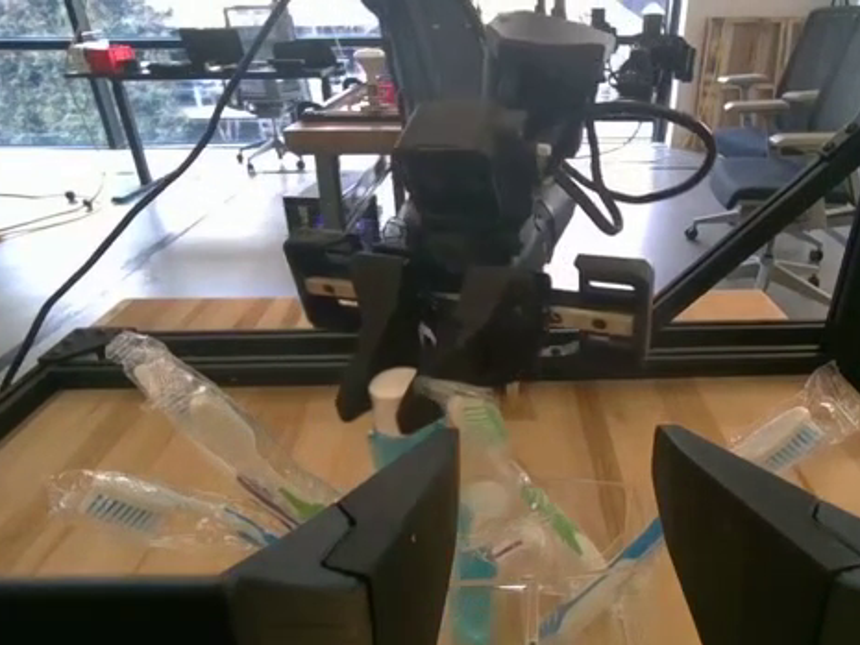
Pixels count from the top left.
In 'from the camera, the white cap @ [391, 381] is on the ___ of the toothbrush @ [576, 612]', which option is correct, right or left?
left

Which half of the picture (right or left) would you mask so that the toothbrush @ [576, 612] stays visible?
left

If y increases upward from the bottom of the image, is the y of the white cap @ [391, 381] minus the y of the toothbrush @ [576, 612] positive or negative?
positive

